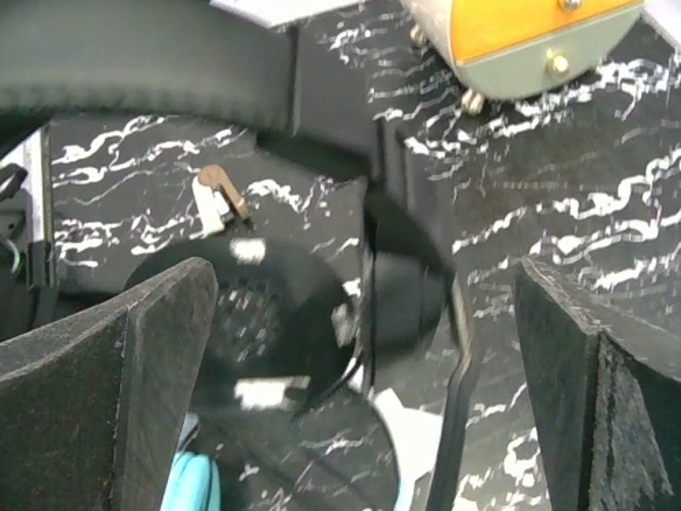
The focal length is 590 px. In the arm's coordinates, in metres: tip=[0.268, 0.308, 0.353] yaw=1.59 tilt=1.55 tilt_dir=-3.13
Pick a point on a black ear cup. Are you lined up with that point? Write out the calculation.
Black ear cup: at (408, 301)
Going straight down, the gripper lands at: (368, 326)
Error right in the picture ≈ 0.012 m
Error up in the picture ≈ 0.005 m
Picture right, in the arm's axes = (cos(yaw), sin(yaw)) = (cos(1.59), sin(1.59)) = (-0.019, 1.000)
Picture up, in the arm's axes = (-sin(yaw), cos(yaw)) = (-1.000, -0.019)
Move = error right × picture right + error up × picture up = 0.012 × (-0.019, 1.000) + 0.005 × (-1.000, -0.019) = (-0.005, 0.012) m
Goal = tip + move = (0.268, 0.308) + (-0.005, 0.012) = (0.263, 0.320) m
Length of the move = √((-0.005)² + 0.012²) = 0.013 m
Lined up (within 0.02 m)? 0.013 < 0.02, so yes
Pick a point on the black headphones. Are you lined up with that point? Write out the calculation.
Black headphones: at (63, 44)
Going straight down, the gripper lands at: (368, 326)
Error right in the picture ≈ -0.047 m
Error up in the picture ≈ 0.007 m
Picture right, in the arm's axes = (cos(yaw), sin(yaw)) = (cos(1.59), sin(1.59)) = (-0.019, 1.000)
Picture up, in the arm's axes = (-sin(yaw), cos(yaw)) = (-1.000, -0.019)
Move = error right × picture right + error up × picture up = -0.047 × (-0.019, 1.000) + 0.007 × (-1.000, -0.019) = (-0.006, -0.047) m
Goal = tip + move = (0.268, 0.308) + (-0.006, -0.047) = (0.262, 0.261) m
Length of the move = √((-0.006)² + (-0.047)²) = 0.047 m
Lined up (within 0.02 m)? 0.047 ≥ 0.02, so no
